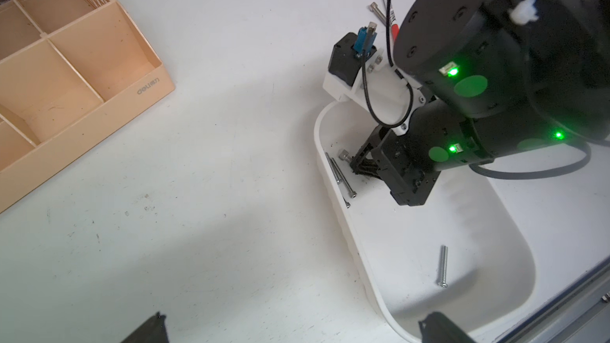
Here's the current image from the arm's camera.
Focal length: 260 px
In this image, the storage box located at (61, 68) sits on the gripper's left.
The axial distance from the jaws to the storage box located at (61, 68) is 10.2 in.
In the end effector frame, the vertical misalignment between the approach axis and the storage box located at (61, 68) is 2.2 in up.
